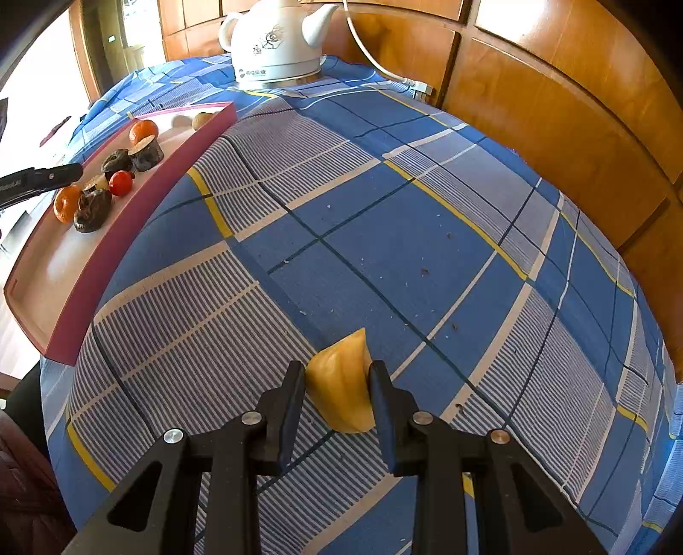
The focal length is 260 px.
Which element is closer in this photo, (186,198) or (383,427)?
(383,427)

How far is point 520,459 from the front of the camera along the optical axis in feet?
0.17

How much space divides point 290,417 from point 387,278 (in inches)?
4.32

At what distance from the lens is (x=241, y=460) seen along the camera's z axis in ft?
0.20

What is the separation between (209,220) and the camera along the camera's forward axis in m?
0.16

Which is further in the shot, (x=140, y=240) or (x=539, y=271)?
(x=539, y=271)

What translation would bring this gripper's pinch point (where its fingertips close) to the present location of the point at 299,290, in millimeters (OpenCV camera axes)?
(-23, -41, 27)

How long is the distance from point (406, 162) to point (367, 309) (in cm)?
16.3

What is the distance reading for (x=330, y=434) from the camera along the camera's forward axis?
0.12m

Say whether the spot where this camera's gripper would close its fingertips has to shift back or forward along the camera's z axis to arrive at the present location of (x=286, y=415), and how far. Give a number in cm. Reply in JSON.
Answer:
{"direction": "back", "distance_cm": 4.8}

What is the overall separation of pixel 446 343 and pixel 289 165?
191mm

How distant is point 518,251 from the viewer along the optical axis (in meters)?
0.19

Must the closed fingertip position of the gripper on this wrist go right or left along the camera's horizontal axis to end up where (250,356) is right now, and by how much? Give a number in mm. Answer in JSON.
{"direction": "left", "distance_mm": 48}

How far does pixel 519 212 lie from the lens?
211mm

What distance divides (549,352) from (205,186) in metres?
0.29

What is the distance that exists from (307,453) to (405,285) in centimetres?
11.5

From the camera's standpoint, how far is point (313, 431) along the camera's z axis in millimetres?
121

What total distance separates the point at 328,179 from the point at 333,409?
0.576 feet

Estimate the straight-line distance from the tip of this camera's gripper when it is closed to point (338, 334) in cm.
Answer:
2.4

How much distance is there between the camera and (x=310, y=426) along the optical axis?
0.12m

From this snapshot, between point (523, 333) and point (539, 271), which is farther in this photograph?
point (539, 271)

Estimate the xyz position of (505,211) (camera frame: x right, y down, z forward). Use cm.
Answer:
(16.6, -8.5, 20.8)

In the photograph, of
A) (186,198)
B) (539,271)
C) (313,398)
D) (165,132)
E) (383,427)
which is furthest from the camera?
(165,132)

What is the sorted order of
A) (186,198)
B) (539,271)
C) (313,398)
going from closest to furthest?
(313,398)
(186,198)
(539,271)

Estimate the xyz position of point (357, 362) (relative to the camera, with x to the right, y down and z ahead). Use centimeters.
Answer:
(1.0, 2.8, 11.2)

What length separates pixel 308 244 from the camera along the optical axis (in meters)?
0.17

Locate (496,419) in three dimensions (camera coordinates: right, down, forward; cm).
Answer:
(9.9, 7.5, 12.7)
